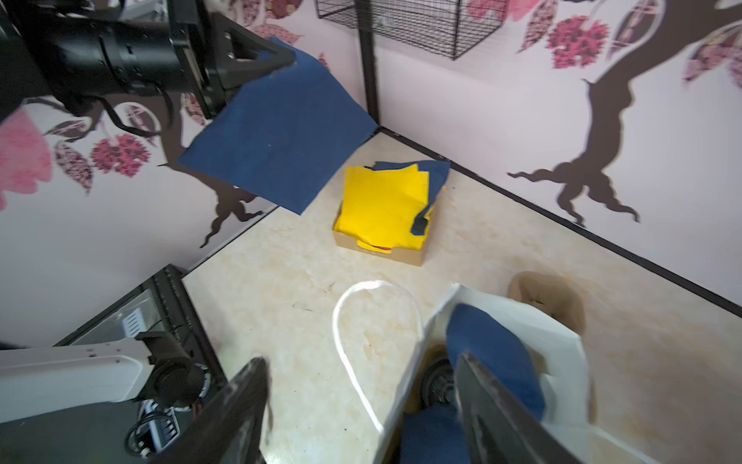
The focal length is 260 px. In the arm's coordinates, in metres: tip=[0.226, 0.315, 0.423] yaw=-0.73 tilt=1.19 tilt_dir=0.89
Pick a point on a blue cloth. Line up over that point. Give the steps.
Blue cloth: at (292, 124)
Going straight down, the gripper lands at: (394, 441)
Error right in the picture ≈ -0.080 m
Error up in the picture ≈ 0.249 m
Picture right, in the arm's axes = (cos(yaw), sin(yaw)) = (cos(-0.73), sin(-0.73)) = (0.745, -0.667)
Picture up, in the arm's axes = (-sin(yaw), cos(yaw)) = (0.667, 0.745)
Move = error right × picture right + error up × picture up = -0.080 × (0.745, -0.667) + 0.249 × (0.667, 0.745) = (0.106, 0.239) m
Target = tip + move = (0.226, 0.315) + (0.106, 0.239) = (0.332, 0.554) m
Distance to move = √(0.106² + 0.239²) = 0.261 m
Lined up before the move (within 0.02 m)? 0.261 ≥ 0.02, so no
